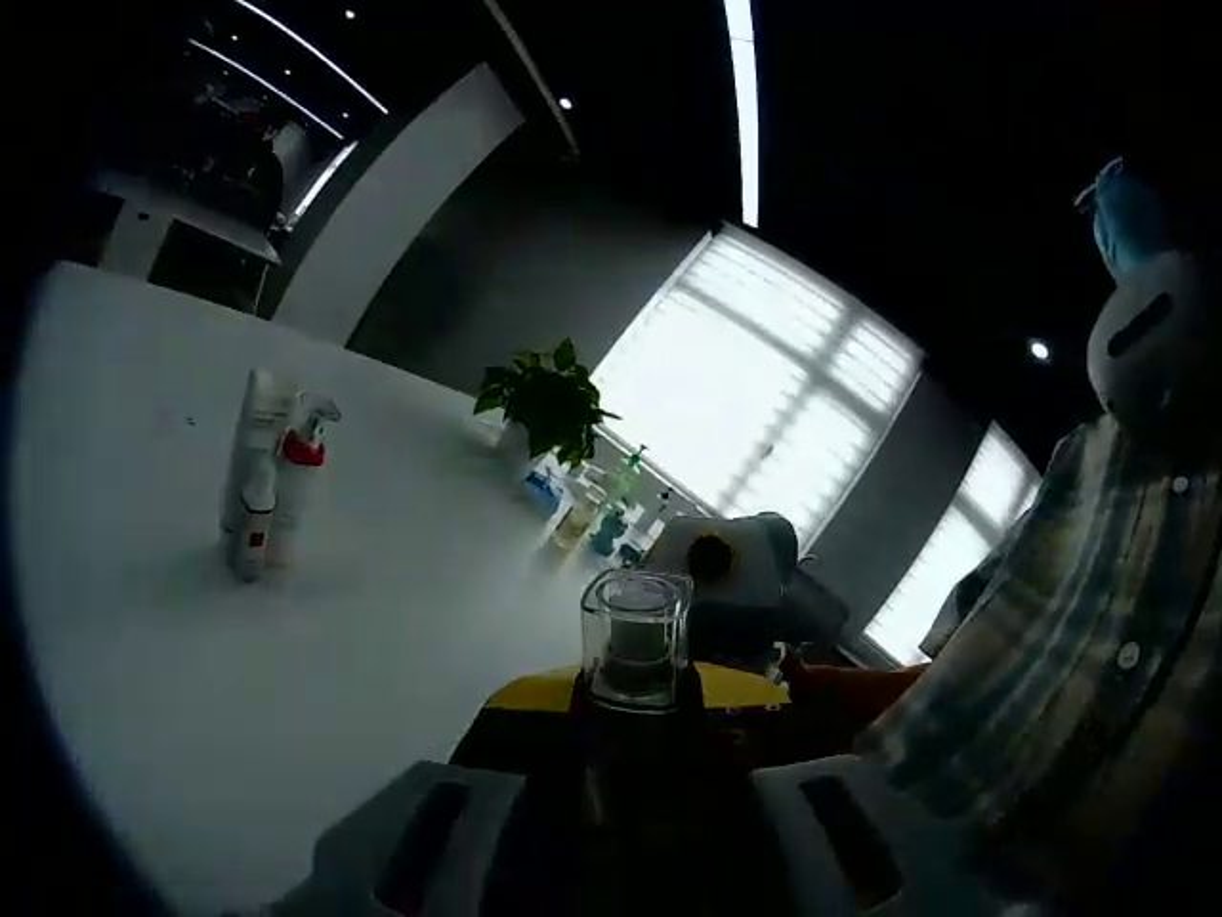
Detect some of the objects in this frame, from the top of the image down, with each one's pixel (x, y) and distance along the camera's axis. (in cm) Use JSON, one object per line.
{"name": "green potted plant", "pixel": [548, 402], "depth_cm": 103.9}
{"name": "white bottle", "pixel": [300, 465], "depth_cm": 25.2}
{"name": "clear plastic bottle", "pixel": [575, 522], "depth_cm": 84.8}

